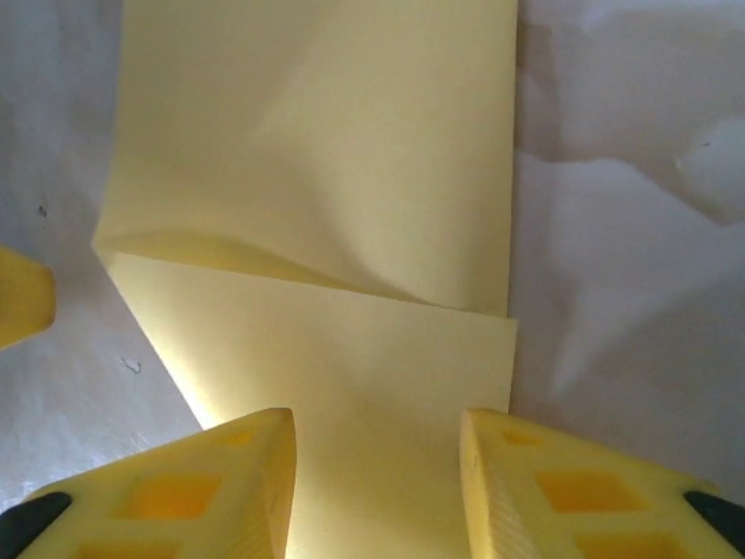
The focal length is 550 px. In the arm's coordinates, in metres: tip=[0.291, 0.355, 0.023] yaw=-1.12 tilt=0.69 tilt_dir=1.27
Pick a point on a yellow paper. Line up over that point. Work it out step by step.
Yellow paper: pixel (317, 74)
Going straight down, the gripper lands at: (402, 422)
Offset right in the image ≈ -0.018 m
Offset up in the image ≈ 0.066 m
Image right, in the arm's axes = (cos(yaw), sin(yaw)) = (cos(-1.12), sin(-1.12)) = (0.436, -0.900)
Image up, in the arm's axes = (-sin(yaw), cos(yaw)) = (0.900, 0.436)
Move = offset right · image right + offset up · image up = -0.018 · (0.436, -0.900) + 0.066 · (0.900, 0.436) = (0.052, 0.045) m
New position = tip + move = (0.291, 0.355) + (0.052, 0.045) = (0.343, 0.400) m
Length of the move = √(0.052² + 0.045²) = 0.069 m
Lined up to begin with (within 0.02 m)? 0.069 ≥ 0.02, so no
